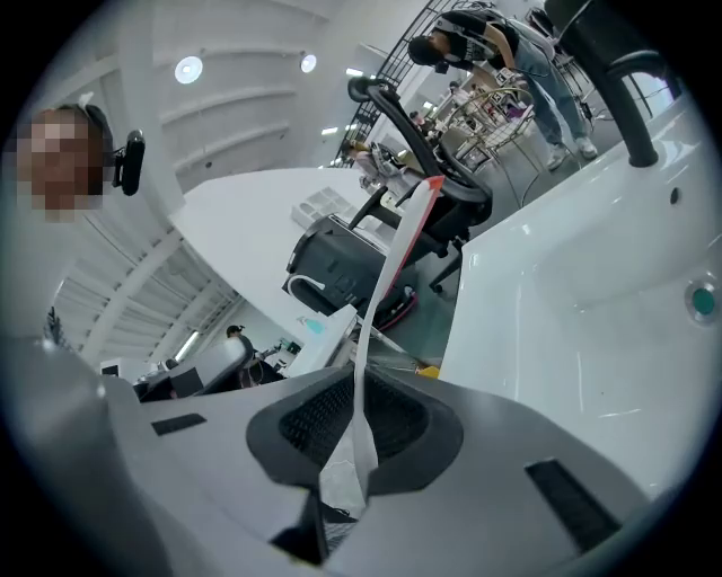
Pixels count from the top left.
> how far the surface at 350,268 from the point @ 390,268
Roughly 3.8 feet.
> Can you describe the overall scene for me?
A grey gripper is in the foreground of a bright indoor space, next to a shiny white basin. Behind it are a white table, chairs and other furniture under a white ceiling with lights. A few people are around the room, including one bending over at the upper right.
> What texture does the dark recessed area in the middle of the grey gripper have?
It has a fine mesh-like texture.
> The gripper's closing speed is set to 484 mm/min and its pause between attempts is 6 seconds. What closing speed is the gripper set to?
The gripper's closing speed is set to 484 mm/min.
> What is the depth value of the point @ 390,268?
About 0.3 feet from the camera.
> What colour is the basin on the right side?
The basin is white.
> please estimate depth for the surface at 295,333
Maybe 4.5 feet.
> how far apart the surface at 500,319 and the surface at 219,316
Looks like 15.3 feet.
